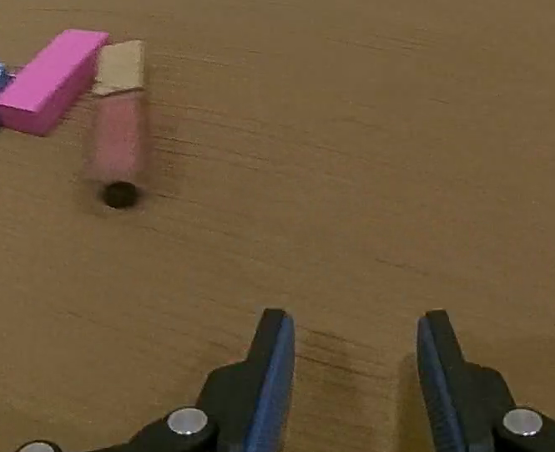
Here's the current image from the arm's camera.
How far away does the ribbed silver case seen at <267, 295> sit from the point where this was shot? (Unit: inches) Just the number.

Not in the image.

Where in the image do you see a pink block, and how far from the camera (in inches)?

<52, 82>, 8.2 in

